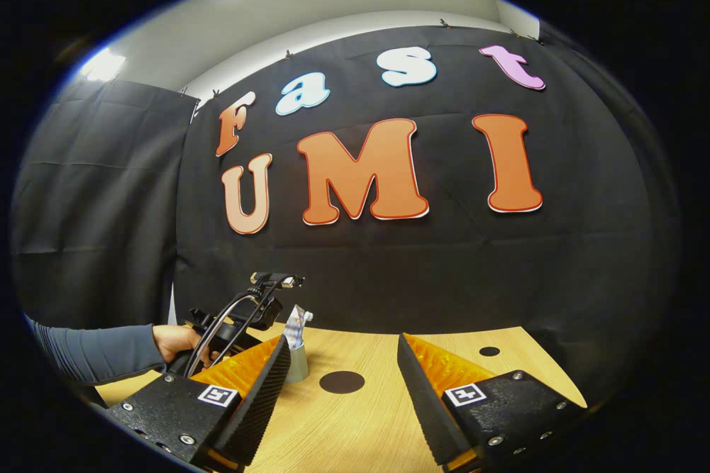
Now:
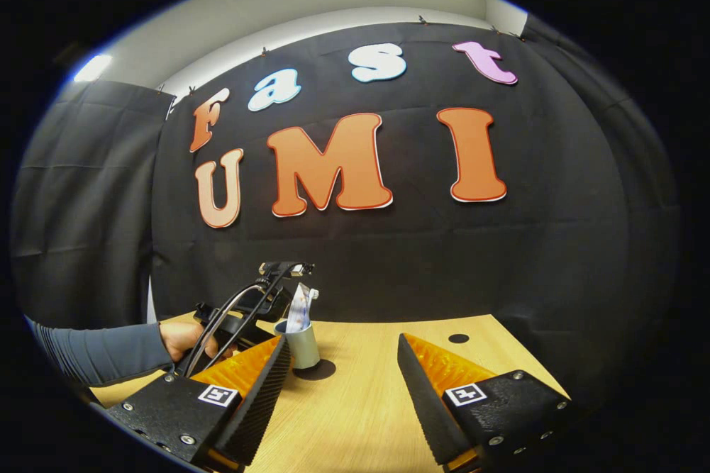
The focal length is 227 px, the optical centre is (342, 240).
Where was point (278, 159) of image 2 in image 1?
[309, 165]
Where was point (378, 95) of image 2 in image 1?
[410, 100]
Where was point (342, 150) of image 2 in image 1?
[376, 157]
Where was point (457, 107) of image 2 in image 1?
[492, 113]
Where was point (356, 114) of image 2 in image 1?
[389, 120]
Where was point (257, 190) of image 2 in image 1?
[286, 196]
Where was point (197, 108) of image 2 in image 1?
[222, 111]
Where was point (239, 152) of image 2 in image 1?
[267, 157]
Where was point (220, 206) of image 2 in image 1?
[248, 211]
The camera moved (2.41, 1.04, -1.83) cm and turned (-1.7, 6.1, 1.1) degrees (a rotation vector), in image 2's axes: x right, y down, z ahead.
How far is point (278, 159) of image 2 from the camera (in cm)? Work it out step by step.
Same point in image 1: (309, 165)
Lens distortion: too large to triangulate
Depth ≈ 62.9 cm
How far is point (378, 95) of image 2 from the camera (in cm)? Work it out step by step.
Same point in image 1: (410, 100)
Lens distortion: too large to triangulate
Depth ≈ 51.3 cm
